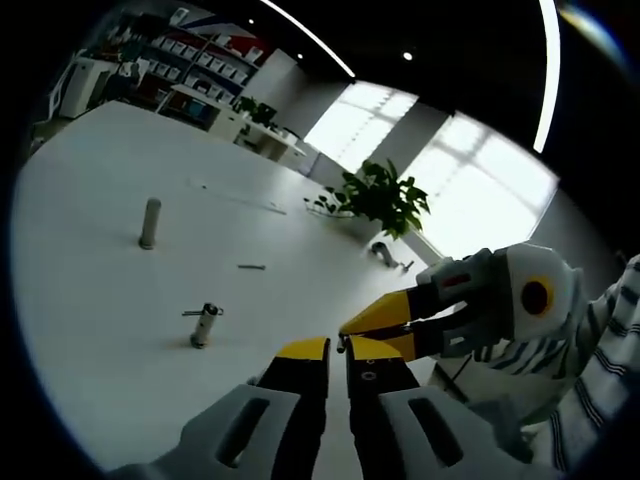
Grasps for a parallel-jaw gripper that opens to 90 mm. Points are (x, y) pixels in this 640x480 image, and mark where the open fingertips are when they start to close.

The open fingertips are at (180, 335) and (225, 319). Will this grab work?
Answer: Yes

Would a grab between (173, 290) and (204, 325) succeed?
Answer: No

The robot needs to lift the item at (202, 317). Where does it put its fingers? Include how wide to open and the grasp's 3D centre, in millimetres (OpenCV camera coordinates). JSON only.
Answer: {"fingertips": [[189, 303], [214, 341]], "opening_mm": 45, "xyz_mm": [-124, 72, 159]}

